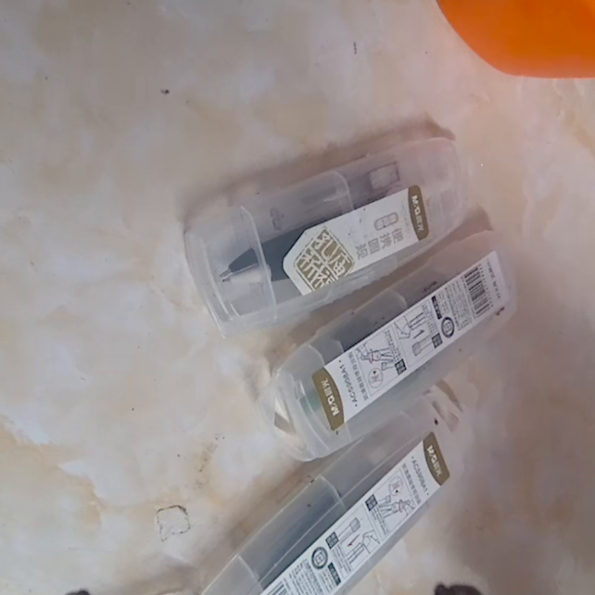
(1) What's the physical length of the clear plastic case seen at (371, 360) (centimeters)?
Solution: around 12.8 cm
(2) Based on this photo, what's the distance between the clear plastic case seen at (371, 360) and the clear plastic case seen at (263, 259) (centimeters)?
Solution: around 6.1 cm
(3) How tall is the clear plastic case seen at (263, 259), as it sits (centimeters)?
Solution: around 1.9 cm
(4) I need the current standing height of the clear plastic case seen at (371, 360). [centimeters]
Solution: around 2.0 cm
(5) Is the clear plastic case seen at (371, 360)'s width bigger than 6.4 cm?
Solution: no
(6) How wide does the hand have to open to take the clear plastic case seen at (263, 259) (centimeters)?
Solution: around 4.5 cm
